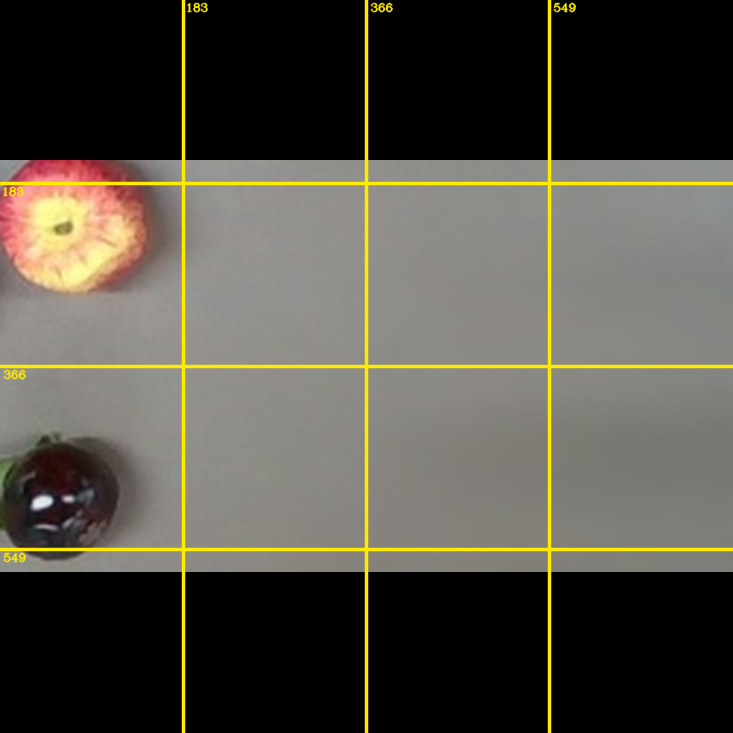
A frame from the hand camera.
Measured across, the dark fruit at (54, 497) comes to 0.057 m.
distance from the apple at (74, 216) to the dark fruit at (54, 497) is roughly 0.142 m
